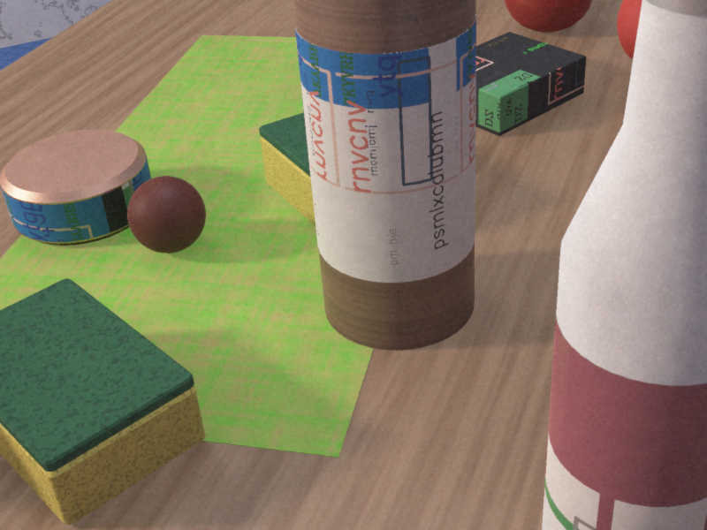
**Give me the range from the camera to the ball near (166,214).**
51.8 cm

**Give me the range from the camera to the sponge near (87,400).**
39.3 cm

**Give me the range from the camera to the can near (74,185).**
54.5 cm

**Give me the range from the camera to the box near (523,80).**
63.5 cm

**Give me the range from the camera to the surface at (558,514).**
32.3 cm

